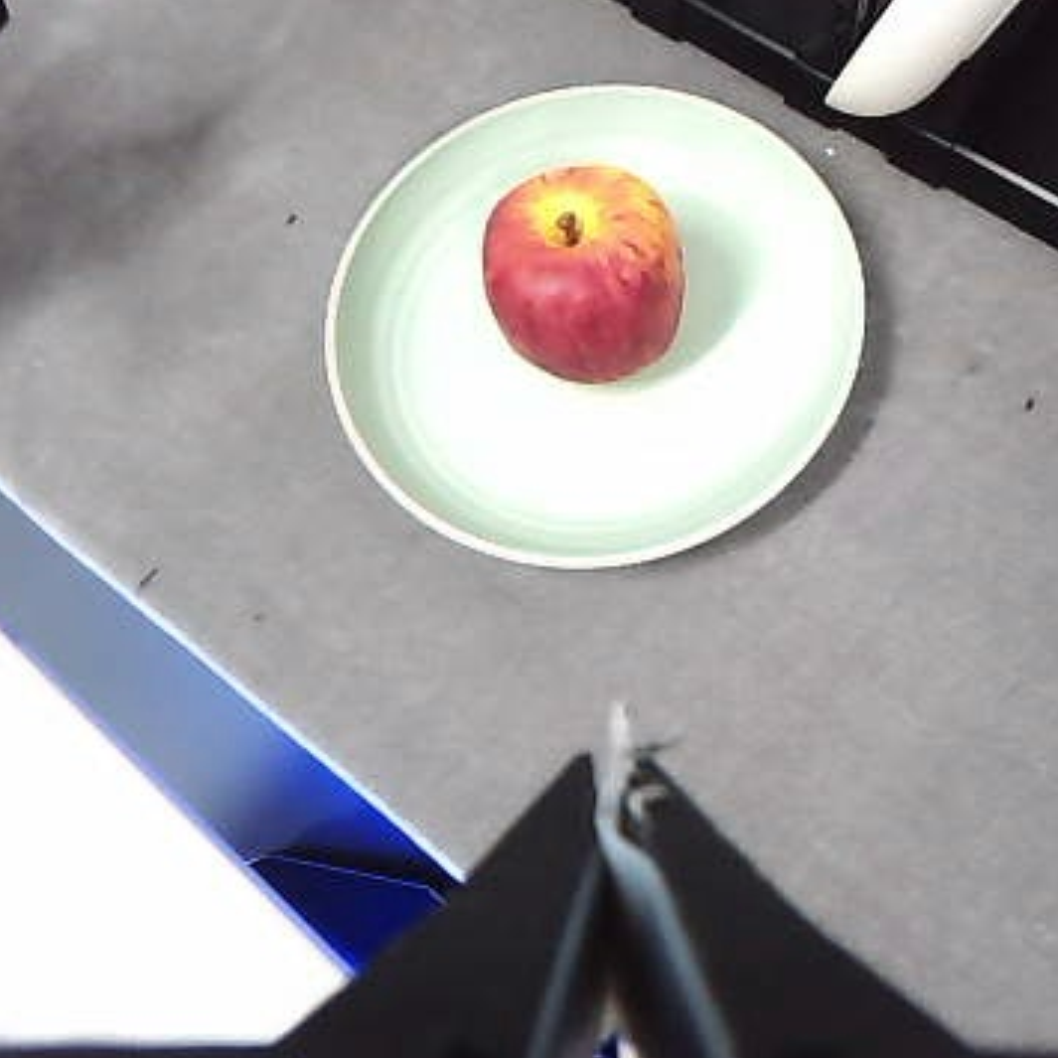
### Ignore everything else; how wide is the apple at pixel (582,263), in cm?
7 centimetres

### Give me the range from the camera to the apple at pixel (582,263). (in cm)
45 centimetres

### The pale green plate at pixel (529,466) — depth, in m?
0.49 metres

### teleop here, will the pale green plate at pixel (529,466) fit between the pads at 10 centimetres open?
Nope

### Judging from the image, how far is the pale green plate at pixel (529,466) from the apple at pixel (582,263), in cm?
8 centimetres

